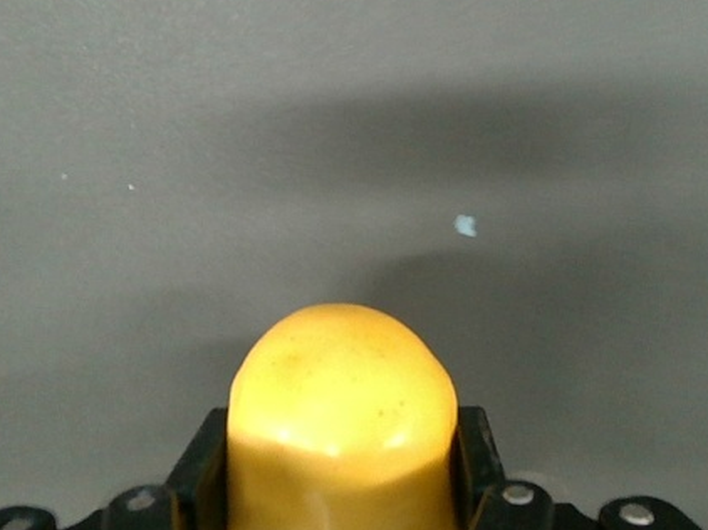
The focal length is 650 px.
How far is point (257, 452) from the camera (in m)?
0.133
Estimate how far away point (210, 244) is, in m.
0.204
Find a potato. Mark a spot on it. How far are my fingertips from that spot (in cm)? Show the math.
Where the fingertips would meet: at (348, 469), depth ≈ 16.4 cm
Potato: at (339, 418), depth ≈ 12.9 cm
Ahead = object depth − fingertip depth = 12.9 − 16.4 = -3.5 cm
Right of the fingertips ≈ 0.0 cm
Down from the fingertips ≈ -2.4 cm
Total distance = √(ahead² + right² + down²) = √((-3.5)² + 0.0² + (-2.4)²) = 4.2 cm
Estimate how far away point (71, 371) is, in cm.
21.3
